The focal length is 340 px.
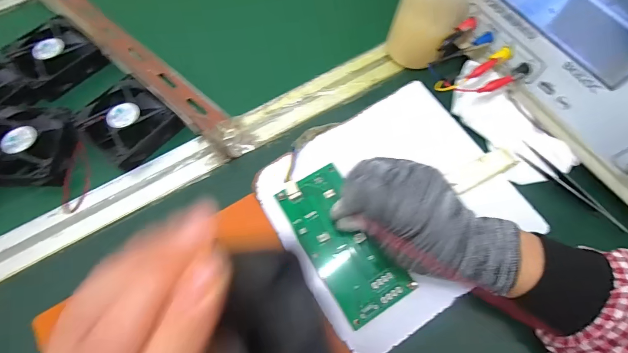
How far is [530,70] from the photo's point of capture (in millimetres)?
335

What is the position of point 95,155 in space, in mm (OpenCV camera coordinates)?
(-217, -21, 332)

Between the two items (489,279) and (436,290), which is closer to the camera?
(489,279)

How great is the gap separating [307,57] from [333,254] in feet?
1.234

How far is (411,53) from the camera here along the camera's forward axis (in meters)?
0.373

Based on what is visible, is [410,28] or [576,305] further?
[410,28]

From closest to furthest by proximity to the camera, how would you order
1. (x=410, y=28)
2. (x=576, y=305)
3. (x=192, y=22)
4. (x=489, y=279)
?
1. (x=489, y=279)
2. (x=576, y=305)
3. (x=410, y=28)
4. (x=192, y=22)

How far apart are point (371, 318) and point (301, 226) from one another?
0.097 m

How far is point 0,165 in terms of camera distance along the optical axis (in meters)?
0.334

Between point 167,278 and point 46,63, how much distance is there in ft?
1.267

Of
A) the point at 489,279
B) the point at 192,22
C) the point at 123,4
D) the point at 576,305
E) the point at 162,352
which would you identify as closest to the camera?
the point at 162,352

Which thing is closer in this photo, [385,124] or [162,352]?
[162,352]

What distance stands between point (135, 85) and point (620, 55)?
44.5 cm

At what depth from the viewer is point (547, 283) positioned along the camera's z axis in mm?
296

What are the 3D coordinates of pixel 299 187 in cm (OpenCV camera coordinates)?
(-1.4, 1.0, 31.4)

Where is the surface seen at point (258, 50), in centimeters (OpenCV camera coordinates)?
(-8.9, -20.1, 53.1)

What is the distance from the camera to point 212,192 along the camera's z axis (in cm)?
34.6

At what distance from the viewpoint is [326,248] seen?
0.297 meters

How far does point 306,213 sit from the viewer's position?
0.307 meters

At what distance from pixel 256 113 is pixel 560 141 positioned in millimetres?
313

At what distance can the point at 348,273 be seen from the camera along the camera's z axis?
11.32 inches

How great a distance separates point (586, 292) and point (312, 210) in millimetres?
236

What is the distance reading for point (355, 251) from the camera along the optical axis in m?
0.293
